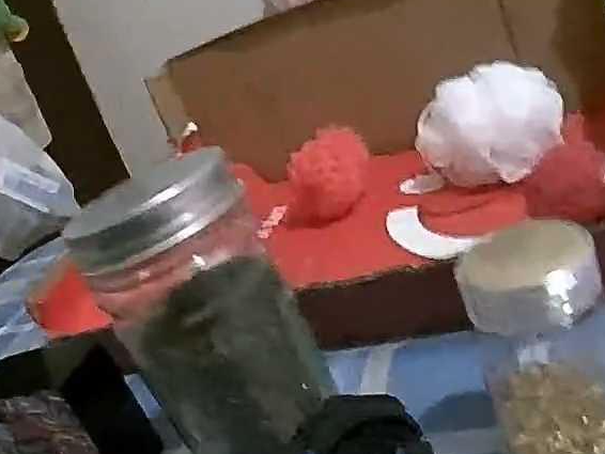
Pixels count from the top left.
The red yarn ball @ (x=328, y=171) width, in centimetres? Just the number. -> 5.1
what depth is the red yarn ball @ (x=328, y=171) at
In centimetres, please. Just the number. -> 41.6
